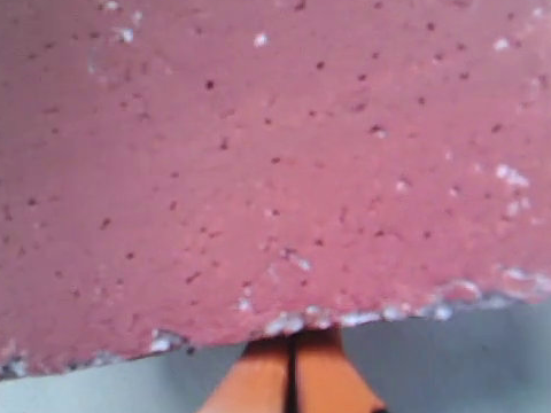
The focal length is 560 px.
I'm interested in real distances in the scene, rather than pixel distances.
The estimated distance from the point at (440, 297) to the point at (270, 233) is three centimetres.
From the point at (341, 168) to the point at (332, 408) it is four centimetres.
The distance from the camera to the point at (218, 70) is nine centimetres.
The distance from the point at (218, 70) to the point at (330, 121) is two centimetres.
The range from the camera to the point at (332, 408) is eight centimetres.
